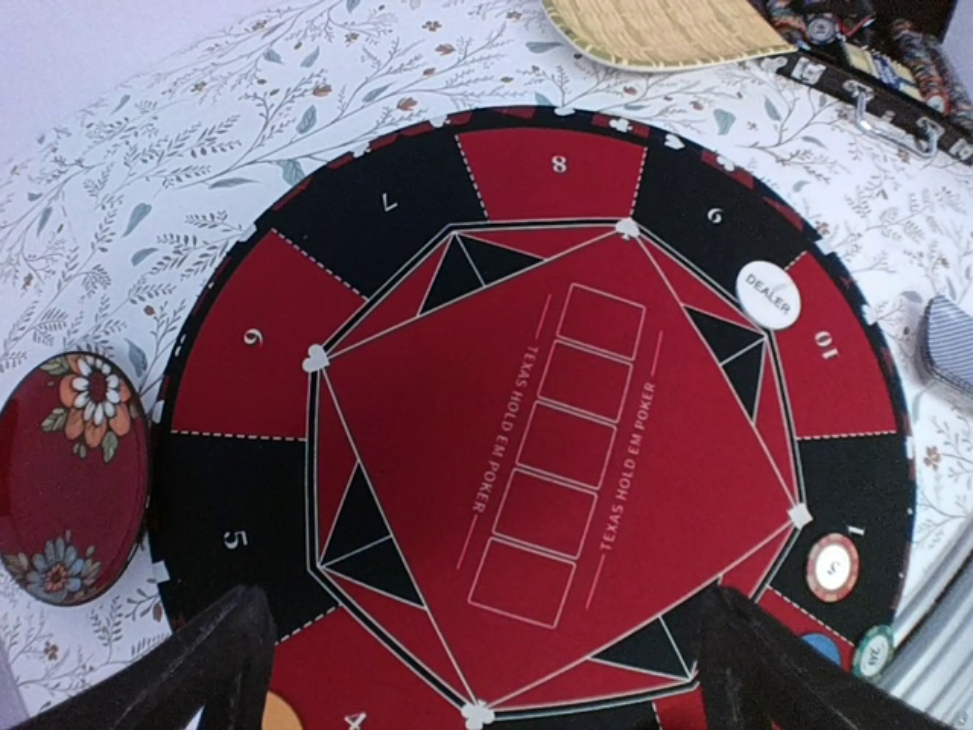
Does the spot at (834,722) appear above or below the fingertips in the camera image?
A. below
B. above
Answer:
A
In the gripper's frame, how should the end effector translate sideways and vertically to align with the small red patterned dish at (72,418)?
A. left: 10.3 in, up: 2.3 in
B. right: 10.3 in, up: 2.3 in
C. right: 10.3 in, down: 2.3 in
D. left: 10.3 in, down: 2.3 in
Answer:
D
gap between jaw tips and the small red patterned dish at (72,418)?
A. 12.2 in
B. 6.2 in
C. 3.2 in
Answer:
A
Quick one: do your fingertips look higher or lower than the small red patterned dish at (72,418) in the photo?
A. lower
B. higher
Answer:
A
